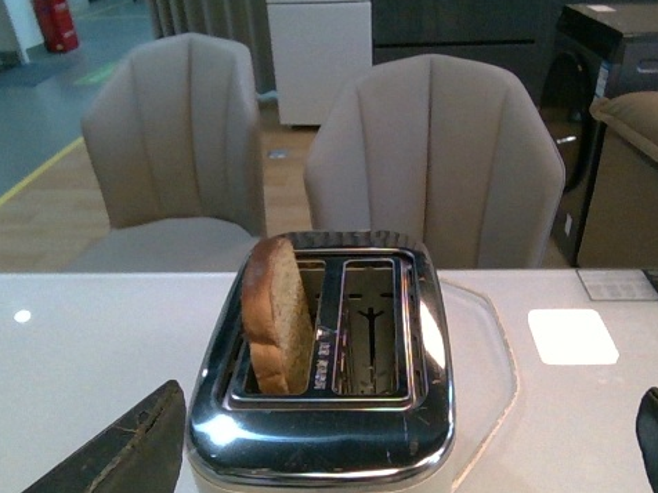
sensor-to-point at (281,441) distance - 28cm.
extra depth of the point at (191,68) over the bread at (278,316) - 108cm.
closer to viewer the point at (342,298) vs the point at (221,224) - The point at (342,298).
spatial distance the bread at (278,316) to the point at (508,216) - 85cm.
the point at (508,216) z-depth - 108cm.
